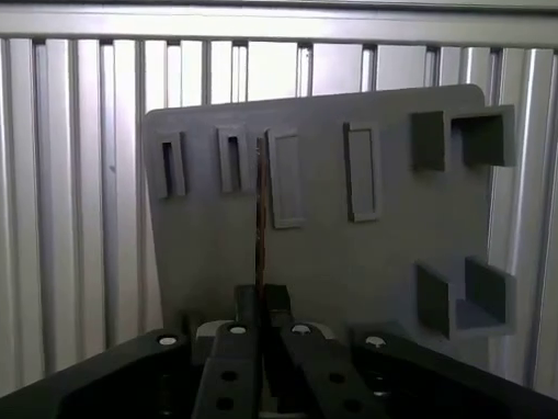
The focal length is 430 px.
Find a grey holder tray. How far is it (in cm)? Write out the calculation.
Position in the image: (379, 177)
Edge pixels: (152, 225), (487, 225)
Span in pixels = 487 - 152 = 335 px
True span ~ 20.8 cm
Distance = focal length * true span / span in pixels = 430 * 20.8 / 335 = 26.7 cm
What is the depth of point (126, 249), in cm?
26.8
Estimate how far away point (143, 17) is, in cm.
25.4
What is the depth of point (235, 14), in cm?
25.6
